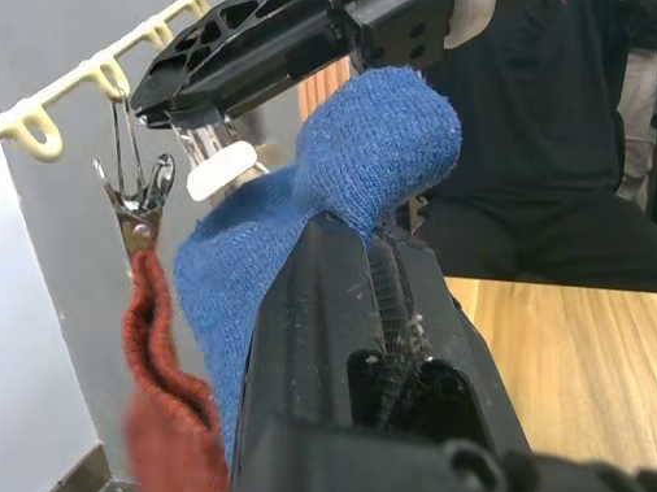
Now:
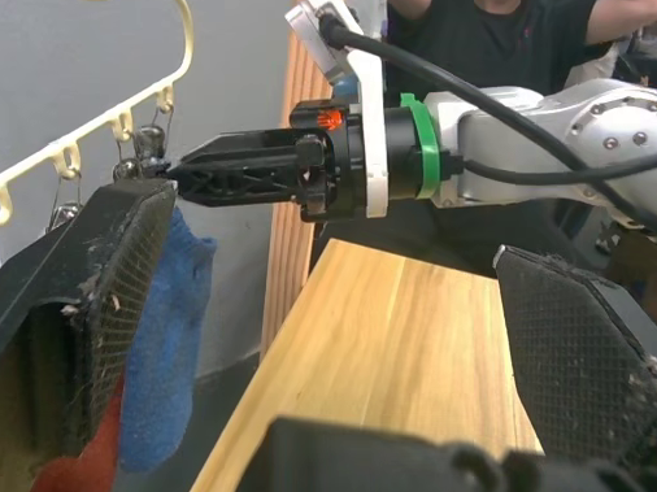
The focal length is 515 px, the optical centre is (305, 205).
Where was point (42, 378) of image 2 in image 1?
on the gripper
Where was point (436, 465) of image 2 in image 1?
on the gripper
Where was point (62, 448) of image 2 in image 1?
on the gripper
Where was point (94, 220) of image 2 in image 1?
on the gripper
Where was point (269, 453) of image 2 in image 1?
on the gripper
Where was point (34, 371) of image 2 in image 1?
on the gripper
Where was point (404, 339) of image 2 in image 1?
hidden
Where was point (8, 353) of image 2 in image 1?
on the gripper
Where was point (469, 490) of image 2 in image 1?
on the gripper
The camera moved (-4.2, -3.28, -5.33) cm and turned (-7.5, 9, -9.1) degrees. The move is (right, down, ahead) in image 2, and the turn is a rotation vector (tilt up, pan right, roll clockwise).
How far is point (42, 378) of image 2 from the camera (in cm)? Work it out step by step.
In image 1: it moves with the camera, so can't triangulate
Depth ~ 6.3 cm
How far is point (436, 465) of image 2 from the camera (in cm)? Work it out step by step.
In image 1: it moves with the camera, so can't triangulate
Depth ~ 4.7 cm
